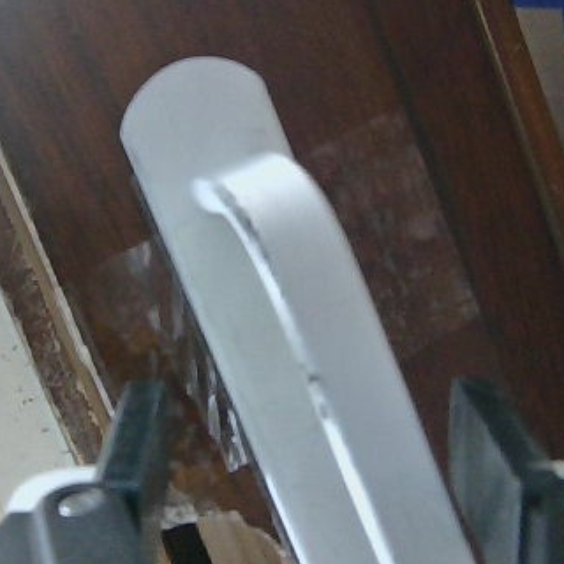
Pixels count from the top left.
Query: up or down, end-effector frame, gripper line to the handle at pixel 279,309, how far
A. 1 inch down
B. 1 inch up
Result: B. 1 inch up
